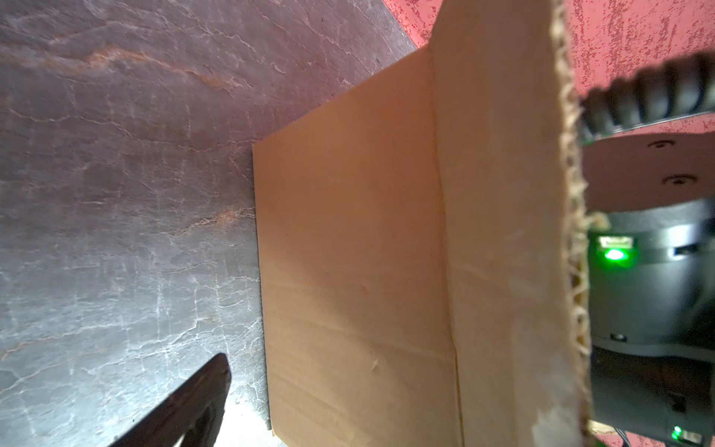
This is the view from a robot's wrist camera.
The spot at pixel [195, 288] nearer to the lens than the spot at pixel [411, 423]? (Y/N)
N
Camera distance of the spot at pixel [80, 57]? Answer in millimeters.
146 mm
Between the spot at pixel [464, 396] and the spot at pixel [68, 69], what's closest to the camera?
The spot at pixel [464, 396]
Depth estimate for the spot at pixel [119, 281], please. Answer in millimeters.
152 mm
How far is the spot at pixel [132, 134] from me, looking through this camera? Answer in millimeters.
160 mm
I'm wondering how far the spot at pixel [464, 396] is from the spot at pixel [119, 281]. Answer in millimeters.
195 mm
Estimate the real-world distance between the spot at pixel [68, 69] and the spot at pixel [80, 57]. Answer in millimeters.
9 mm
